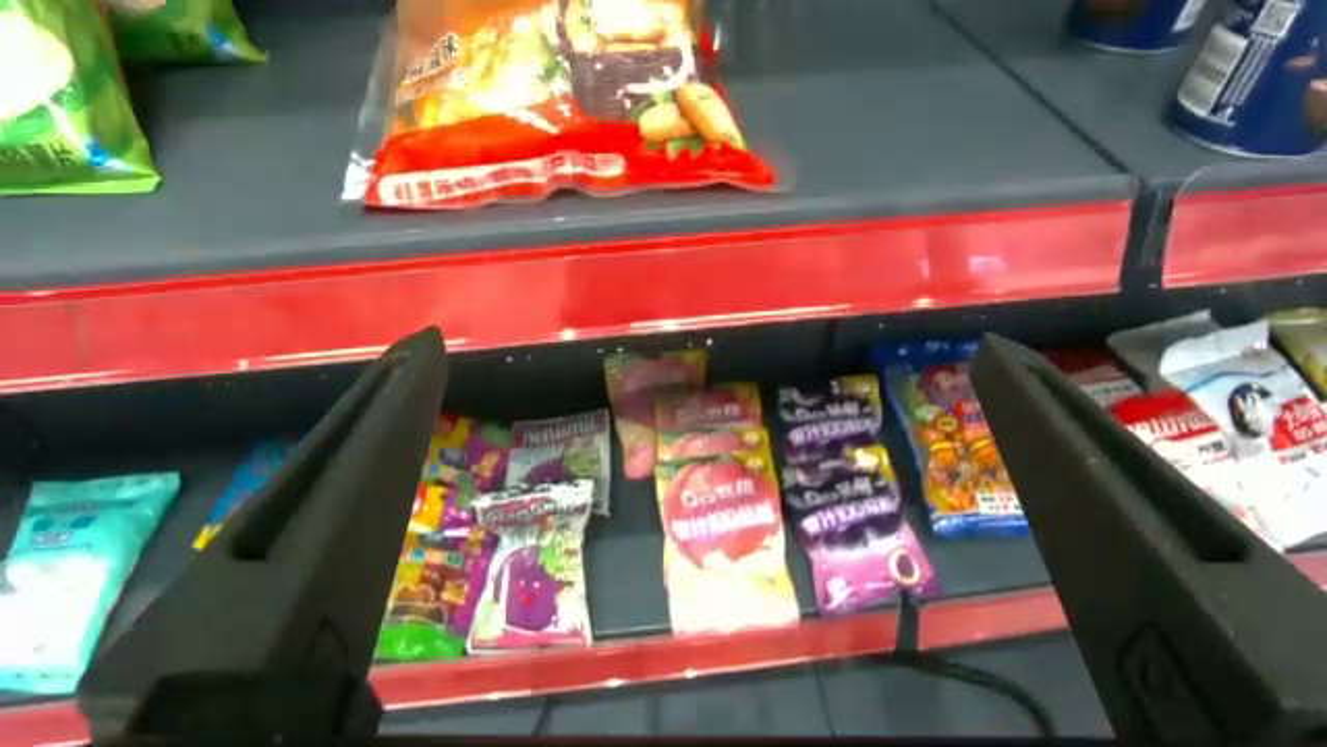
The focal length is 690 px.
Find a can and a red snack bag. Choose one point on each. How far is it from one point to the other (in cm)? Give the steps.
Can: at (1251, 100), depth ≈ 30.0 cm
Red snack bag: at (560, 96), depth ≈ 28.4 cm
Difference across the image ≈ 30.1 cm
Depth difference = 30.0 − 28.4 = 1.6 cm
Total distance = √(difference across the image² + depth difference²) = √(30.1² + 1.6²) = 30.1 cm
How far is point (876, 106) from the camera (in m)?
0.355
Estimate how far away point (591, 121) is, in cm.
28.6
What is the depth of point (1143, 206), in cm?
29.8
